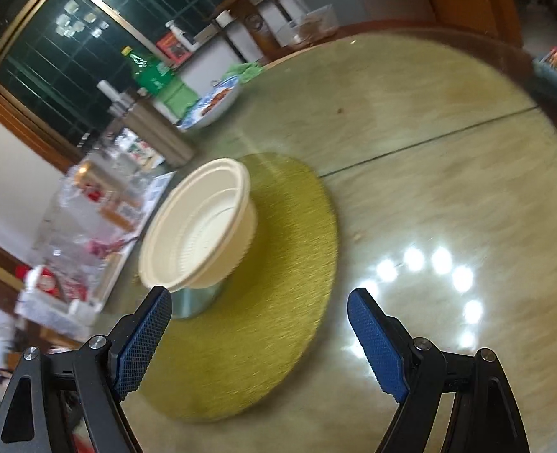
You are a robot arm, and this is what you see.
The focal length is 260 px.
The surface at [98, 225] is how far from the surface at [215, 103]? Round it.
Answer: 37 cm
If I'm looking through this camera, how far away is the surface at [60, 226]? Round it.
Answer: 130 cm
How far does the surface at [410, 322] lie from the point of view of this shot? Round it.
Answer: 15 cm
